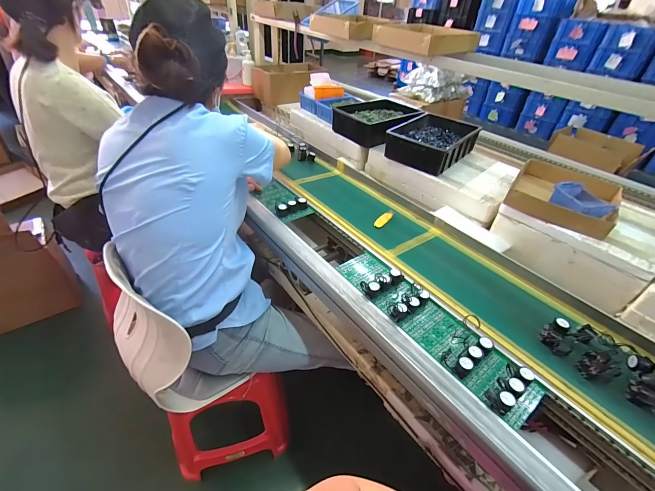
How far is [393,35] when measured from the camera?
0.86 m

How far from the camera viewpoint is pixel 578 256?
69.4 centimetres

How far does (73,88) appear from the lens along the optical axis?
75.5 cm

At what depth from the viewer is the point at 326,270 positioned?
0.66 metres

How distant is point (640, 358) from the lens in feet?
1.68

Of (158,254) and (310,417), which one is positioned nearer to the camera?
(158,254)

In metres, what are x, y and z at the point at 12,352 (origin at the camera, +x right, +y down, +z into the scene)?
(-1.271, 0.432, 1.282)

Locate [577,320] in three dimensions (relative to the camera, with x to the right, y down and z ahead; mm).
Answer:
(467, 141, 592)

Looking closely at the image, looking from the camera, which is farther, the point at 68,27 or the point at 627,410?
the point at 68,27

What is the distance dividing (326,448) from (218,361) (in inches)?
22.16

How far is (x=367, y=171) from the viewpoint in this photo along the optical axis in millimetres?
1096

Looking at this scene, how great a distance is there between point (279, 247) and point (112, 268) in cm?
33.5

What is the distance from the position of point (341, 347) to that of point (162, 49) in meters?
0.63

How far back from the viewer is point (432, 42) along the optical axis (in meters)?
0.78

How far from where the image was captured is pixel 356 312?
23.19 inches

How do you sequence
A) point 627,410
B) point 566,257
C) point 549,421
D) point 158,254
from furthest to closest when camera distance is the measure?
point 566,257
point 158,254
point 549,421
point 627,410

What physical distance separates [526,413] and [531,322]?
0.582 ft

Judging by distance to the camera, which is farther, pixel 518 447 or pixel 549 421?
pixel 549 421

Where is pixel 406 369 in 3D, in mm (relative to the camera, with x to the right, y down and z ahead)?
(129, 201, 515)

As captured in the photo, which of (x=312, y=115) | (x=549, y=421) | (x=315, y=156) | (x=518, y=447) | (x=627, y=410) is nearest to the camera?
(x=518, y=447)

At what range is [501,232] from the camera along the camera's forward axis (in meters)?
0.81

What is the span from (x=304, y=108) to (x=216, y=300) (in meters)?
0.93

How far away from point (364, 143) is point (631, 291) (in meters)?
0.77
